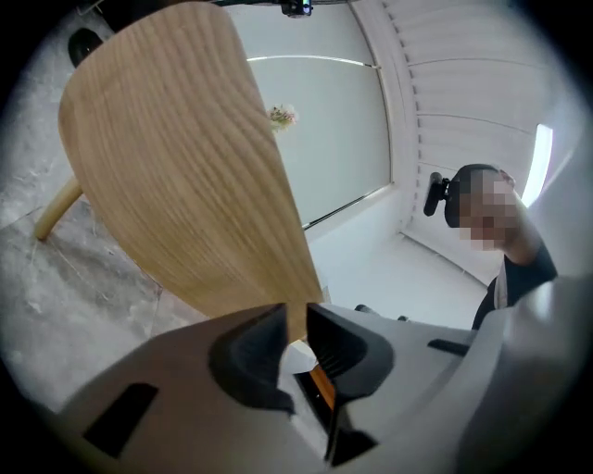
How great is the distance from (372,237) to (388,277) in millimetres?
686

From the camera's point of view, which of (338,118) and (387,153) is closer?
(338,118)

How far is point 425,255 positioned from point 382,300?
1218mm

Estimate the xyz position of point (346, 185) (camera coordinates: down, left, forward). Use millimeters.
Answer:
(-640, -618, 1614)

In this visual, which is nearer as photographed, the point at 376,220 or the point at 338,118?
the point at 338,118

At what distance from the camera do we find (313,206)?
1.551 m

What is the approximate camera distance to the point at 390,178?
1925 millimetres

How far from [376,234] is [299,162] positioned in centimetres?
161.9

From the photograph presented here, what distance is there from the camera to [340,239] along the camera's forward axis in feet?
5.456

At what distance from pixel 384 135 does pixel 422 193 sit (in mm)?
1157

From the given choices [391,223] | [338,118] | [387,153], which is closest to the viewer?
[338,118]

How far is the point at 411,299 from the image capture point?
5.112ft

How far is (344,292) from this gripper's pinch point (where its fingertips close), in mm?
2148

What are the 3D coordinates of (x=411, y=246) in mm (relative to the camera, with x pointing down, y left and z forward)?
(174, -2132, 2168)

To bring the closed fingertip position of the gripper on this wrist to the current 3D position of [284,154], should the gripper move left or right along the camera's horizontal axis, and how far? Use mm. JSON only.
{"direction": "left", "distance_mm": 115}

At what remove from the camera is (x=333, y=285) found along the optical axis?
2.096 metres

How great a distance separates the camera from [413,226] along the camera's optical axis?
226.3cm

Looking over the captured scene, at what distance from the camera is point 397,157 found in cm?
163.8

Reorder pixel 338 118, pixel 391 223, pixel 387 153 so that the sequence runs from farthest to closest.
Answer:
pixel 391 223
pixel 387 153
pixel 338 118

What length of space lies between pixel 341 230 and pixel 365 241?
0.635 meters

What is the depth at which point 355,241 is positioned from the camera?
1.829 meters

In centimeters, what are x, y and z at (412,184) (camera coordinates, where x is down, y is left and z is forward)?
(-85.5, -187.4, 180.5)

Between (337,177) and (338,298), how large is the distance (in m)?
1.666

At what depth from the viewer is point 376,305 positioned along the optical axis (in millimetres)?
1687

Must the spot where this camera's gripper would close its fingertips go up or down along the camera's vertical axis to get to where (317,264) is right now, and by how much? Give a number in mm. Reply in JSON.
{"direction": "down", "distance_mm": 274}

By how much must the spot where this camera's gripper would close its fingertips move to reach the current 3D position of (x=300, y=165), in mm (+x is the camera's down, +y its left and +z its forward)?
(-747, -28, 1144)

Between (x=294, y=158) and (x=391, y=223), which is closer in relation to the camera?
(x=294, y=158)
